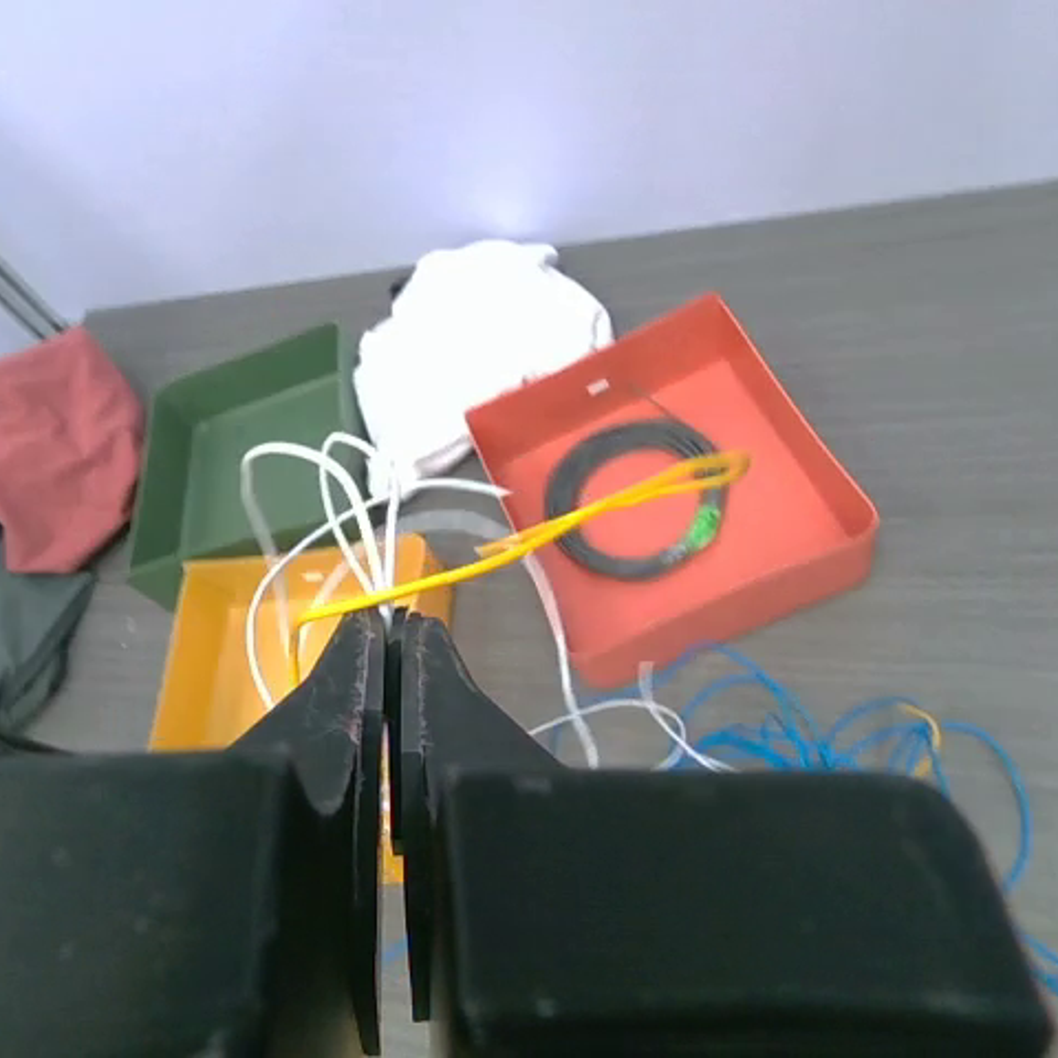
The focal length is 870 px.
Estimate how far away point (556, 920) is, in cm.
3.0
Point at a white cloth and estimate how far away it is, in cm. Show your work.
Position in the image: (488, 318)
Endpoints: (364, 419), (554, 269)
Size in pixels = √((554 - 364)² + (419 - 269)²) = 242 px
Physical size ≈ 18.2 cm
Depth = focal length · physical size / size in pixels = 870 · 18.2 / 242 = 65.4 cm
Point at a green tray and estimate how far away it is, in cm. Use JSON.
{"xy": [287, 391], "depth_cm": 75.0}
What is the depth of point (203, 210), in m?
0.79
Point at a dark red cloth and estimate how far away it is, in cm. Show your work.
Position in the image: (38, 430)
Endpoints: (3, 357), (86, 561)
Size in pixels = √((86 - 3)² + (561 - 357)²) = 220 px
Physical size ≈ 19.2 cm
Depth = focal length · physical size / size in pixels = 870 · 19.2 / 220 = 75.9 cm
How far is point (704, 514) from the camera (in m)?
0.54
